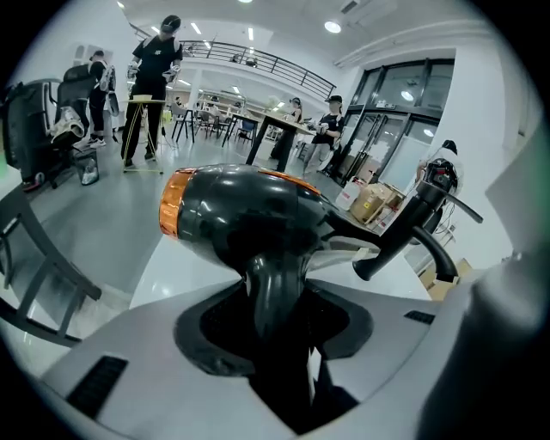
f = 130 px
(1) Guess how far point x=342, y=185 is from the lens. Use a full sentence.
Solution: Looking through the camera, point x=342, y=185 is about 142.2 in away.
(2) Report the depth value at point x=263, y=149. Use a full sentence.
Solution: Point x=263, y=149 has a depth from the camera of 106.6 in.
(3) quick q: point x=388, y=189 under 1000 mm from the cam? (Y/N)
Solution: N.
